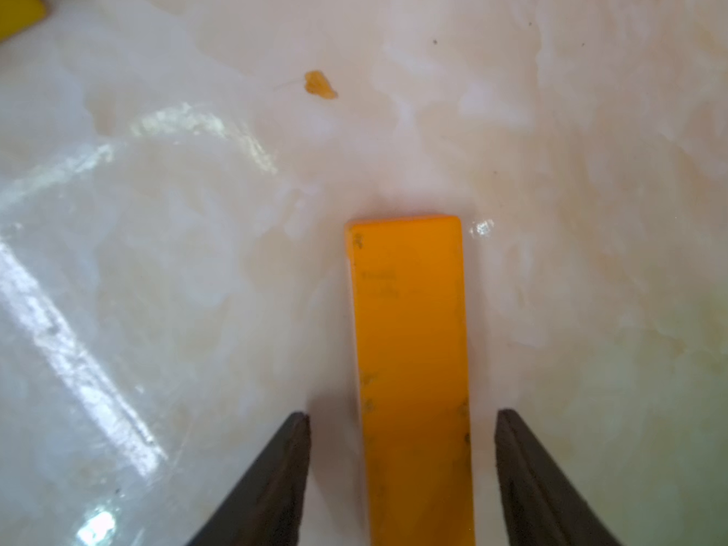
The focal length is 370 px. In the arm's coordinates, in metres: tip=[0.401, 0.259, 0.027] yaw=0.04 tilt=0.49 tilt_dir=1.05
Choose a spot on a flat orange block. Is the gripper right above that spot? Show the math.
Flat orange block: at (411, 361)
Where the gripper would land: (397, 438)
Gap right in the picture ≈ 0.003 m
Gap up in the picture ≈ 0.020 m
Picture right, in the arm's axes = (cos(yaw), sin(yaw)) = (cos(0.04), sin(0.04)) = (0.999, 0.040)
Picture up, in the arm's axes = (-sin(yaw), cos(yaw)) = (-0.040, 0.999)
Move = gap right × picture right + gap up × picture up = 0.003 × (0.999, 0.040) + 0.020 × (-0.040, 0.999) = (0.002, 0.020) m
New position = tip + move = (0.401, 0.259) + (0.002, 0.020) = (0.403, 0.279) m
Length of the move = √(0.002² + 0.020²) = 0.02010 m
Lined up (within 0.02 m)? 0.02010 ≥ 0.02, so no
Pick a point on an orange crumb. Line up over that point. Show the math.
Orange crumb: at (320, 85)
Where the gripper would land: (397, 438)
Gap right in the picture ≈ -0.019 m
Gap up in the picture ≈ 0.086 m
Picture right, in the arm's axes = (cos(yaw), sin(yaw)) = (cos(0.04), sin(0.04)) = (0.999, 0.040)
Picture up, in the arm's axes = (-sin(yaw), cos(yaw)) = (-0.040, 0.999)
Move = gap right × picture right + gap up × picture up = -0.019 × (0.999, 0.040) + 0.086 × (-0.040, 0.999) = (-0.022, 0.085) m
New position = tip + move = (0.401, 0.259) + (-0.022, 0.085) = (0.379, 0.344) m
Length of the move = √((-0.022)² + 0.085²) = 0.088 m
Lined up to begin with (within 0.02 m)? 0.088 ≥ 0.02, so no
